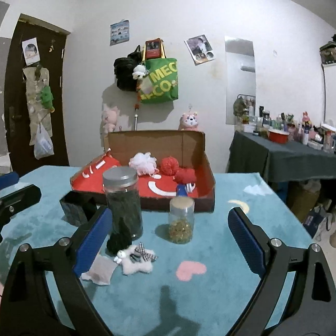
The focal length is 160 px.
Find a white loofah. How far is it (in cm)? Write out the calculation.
Location: (143, 163)
Edges: (135, 155), (154, 174)
Span in pixels = √((154 − 135)² + (174 − 155)²) = 27 px
Real span ≈ 8.8 cm
Depth = focal length × real span / span in pixels = 160 × 8.8 / 27 = 52.1 cm
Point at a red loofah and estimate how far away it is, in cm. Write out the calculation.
Location: (169, 165)
Edges: (159, 164), (180, 168)
Span in pixels = √((180 − 159)² + (168 − 164)²) = 21 px
Real span ≈ 7.0 cm
Depth = focal length × real span / span in pixels = 160 × 7.0 / 21 = 53.3 cm
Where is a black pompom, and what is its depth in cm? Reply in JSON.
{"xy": [118, 242], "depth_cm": 22.6}
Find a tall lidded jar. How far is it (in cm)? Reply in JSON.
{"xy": [124, 204], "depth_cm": 23.5}
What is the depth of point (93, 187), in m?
0.416
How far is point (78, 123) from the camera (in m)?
1.522
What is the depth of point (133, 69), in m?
1.091
